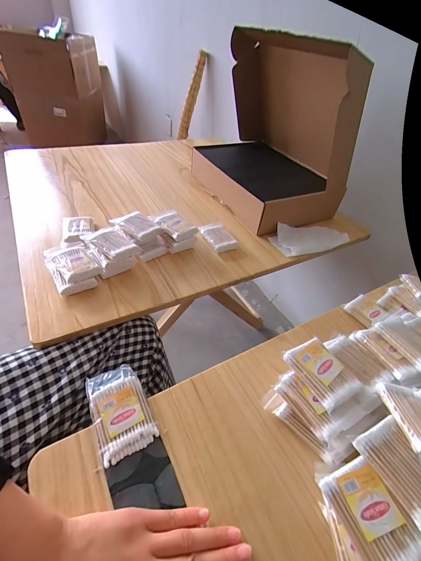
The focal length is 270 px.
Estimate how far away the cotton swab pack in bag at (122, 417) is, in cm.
31.6
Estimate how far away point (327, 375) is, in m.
0.296
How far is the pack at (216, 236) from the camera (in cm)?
58.6
